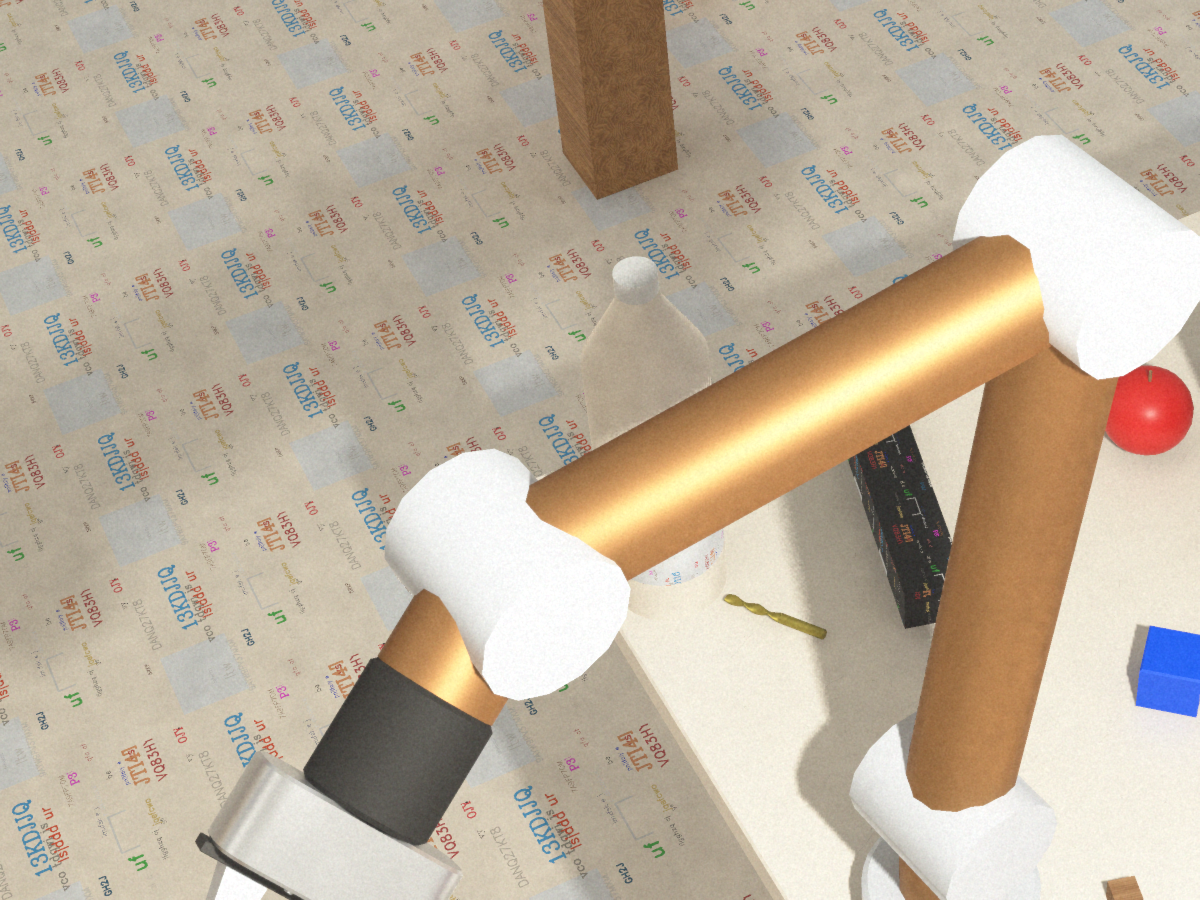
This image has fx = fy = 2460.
Which one is deeper in the image, pixel (x=775, y=198) or pixel (x=922, y=825)?
Answer:
pixel (x=775, y=198)
Is pixel (x=1121, y=397) nearer the camera than pixel (x=388, y=449) is?
Answer:
yes
From where this photo was taken, how far away is the box at (x=905, y=524)?
Answer:
5.9ft
Need depth of pixel (x=323, y=325) from the camera.
Answer:
10.3ft
the depth at pixel (x=255, y=698)?
Answer:
9.0ft
Where along the depth axis is pixel (x=633, y=552), counting from the camera?
Answer:
4.1ft
How far does pixel (x=922, y=825) sit from pixel (x=775, y=198)?
Answer:
5.9ft
